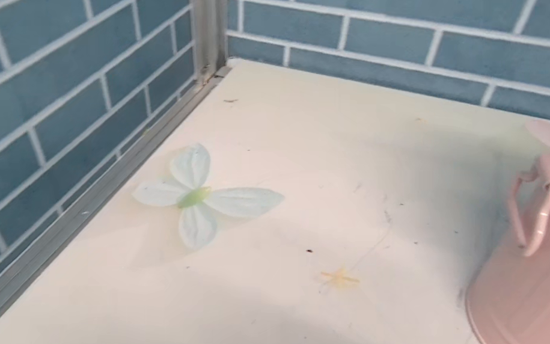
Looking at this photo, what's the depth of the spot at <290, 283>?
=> Approx. 26.5 centimetres.
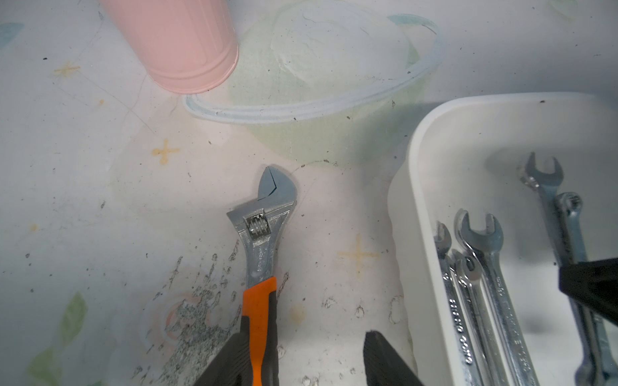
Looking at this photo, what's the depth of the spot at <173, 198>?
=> Approx. 18.5 centimetres.
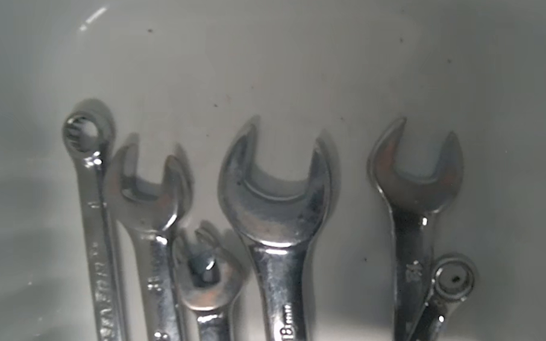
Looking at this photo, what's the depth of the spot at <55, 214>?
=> Approx. 15.0 centimetres.
